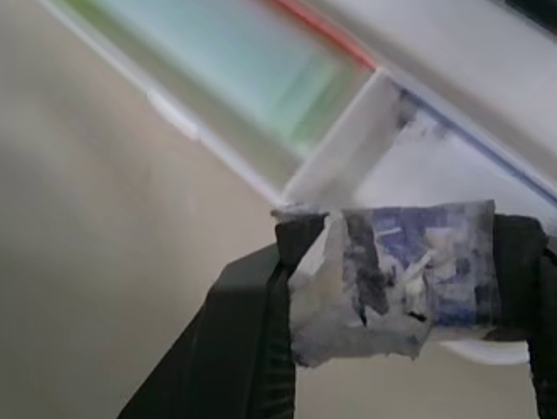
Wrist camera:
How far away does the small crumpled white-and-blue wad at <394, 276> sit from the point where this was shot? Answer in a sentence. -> From where the picture was taken, the small crumpled white-and-blue wad at <394, 276> is about 8.8 cm away.
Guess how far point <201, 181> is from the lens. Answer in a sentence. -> Seen from the camera, point <201, 181> lies at a depth of 20.8 cm.
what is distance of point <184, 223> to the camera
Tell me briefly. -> The distance from the camera to point <184, 223> is 20.8 cm.
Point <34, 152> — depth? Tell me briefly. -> Point <34, 152> lies at roughly 23.6 cm from the camera.
